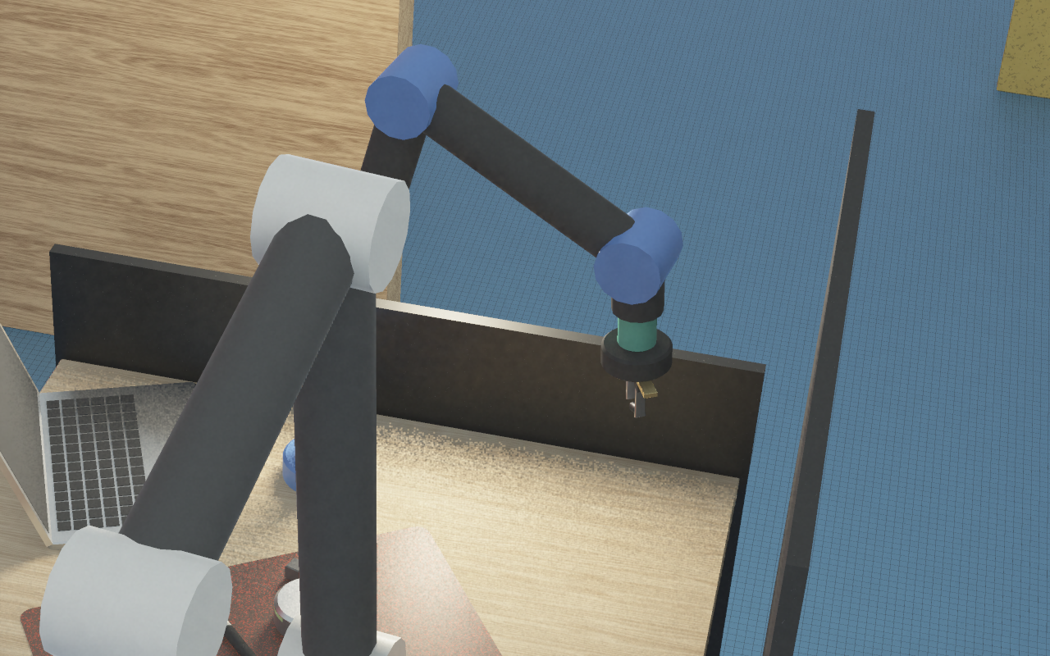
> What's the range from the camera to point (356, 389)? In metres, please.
2.07 m
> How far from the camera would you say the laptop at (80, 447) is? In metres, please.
2.83 m
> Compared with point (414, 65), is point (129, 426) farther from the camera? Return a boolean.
true
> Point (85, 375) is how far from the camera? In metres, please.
2.98 m
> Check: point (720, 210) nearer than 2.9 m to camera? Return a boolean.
false
